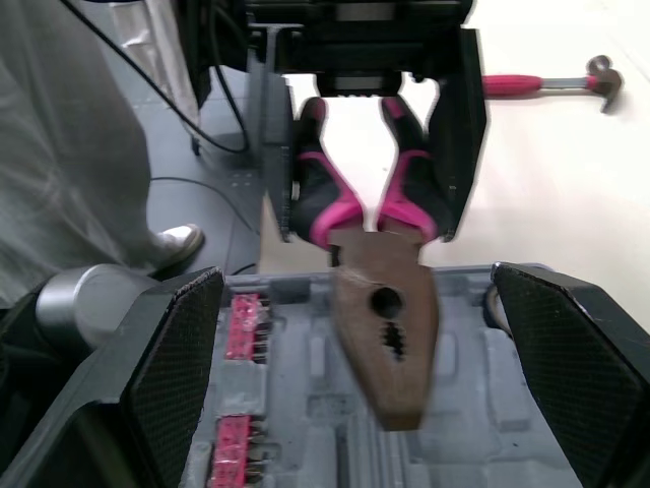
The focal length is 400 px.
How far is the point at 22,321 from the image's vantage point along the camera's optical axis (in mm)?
328

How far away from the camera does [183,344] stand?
7.5cm

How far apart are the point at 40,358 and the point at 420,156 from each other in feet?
1.05

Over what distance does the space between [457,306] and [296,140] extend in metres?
0.16

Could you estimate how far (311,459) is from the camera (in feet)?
0.68

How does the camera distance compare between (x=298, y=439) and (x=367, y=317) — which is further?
(x=298, y=439)

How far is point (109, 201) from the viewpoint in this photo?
0.83 m

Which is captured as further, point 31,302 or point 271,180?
point 31,302

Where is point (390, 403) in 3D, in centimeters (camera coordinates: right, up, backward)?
(1.4, -3.3, -8.3)

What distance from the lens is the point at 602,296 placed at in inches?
2.85

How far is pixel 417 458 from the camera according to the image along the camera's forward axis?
208mm

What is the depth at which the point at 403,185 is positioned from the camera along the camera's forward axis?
0.439 ft

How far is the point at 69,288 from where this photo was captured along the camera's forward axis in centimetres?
34.4

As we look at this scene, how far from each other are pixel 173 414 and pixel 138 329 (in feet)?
0.05

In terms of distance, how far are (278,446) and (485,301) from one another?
0.15m

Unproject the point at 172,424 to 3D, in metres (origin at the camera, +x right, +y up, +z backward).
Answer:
(-0.026, -0.031, -0.069)

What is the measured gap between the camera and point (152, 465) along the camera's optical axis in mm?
62

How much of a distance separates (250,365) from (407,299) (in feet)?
0.53

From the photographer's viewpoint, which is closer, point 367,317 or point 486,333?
point 367,317

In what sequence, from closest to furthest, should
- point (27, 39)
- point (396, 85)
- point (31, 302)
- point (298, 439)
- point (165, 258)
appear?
point (396, 85)
point (298, 439)
point (31, 302)
point (27, 39)
point (165, 258)

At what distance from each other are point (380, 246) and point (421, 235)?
1.6cm

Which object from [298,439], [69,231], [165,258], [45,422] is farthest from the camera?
[165,258]

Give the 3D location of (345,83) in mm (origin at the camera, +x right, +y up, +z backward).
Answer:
(9, 70, -175)
